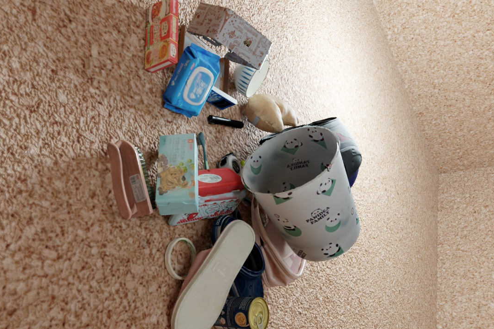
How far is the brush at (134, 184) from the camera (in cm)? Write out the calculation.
Edge pixels: (122, 140), (137, 217)
Real size across the line of sight ≈ 14.4 cm
Apparent size = √((137 − 122)² + (217 − 140)²) = 78 px
Focal length ≈ 420 px
Distance from the camera = focal length × real size / apparent size = 420 × 14.4 / 78 = 77.5 cm
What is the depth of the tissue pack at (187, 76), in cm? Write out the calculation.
Edge pixels: (205, 49), (175, 112)
Real size across the line of sight ≈ 15.5 cm
Apparent size = √((205 − 175)² + (112 − 49)²) = 70 px
Distance from the camera = focal length × real size / apparent size = 420 × 15.5 / 70 = 93.0 cm
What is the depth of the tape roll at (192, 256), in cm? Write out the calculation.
Edge pixels: (180, 237), (180, 280)
Real size across the line of sight ≈ 8.9 cm
Apparent size = 280 − 237 = 43 px
Distance from the camera = focal length × real size / apparent size = 420 × 8.9 / 43 = 86.9 cm
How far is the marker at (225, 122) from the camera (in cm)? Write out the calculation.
Edge pixels: (207, 118), (243, 125)
Real size across the line of sight ≈ 9.6 cm
Apparent size = √((243 − 207)² + (125 − 118)²) = 37 px
Distance from the camera = focal length × real size / apparent size = 420 × 9.6 / 37 = 109.0 cm
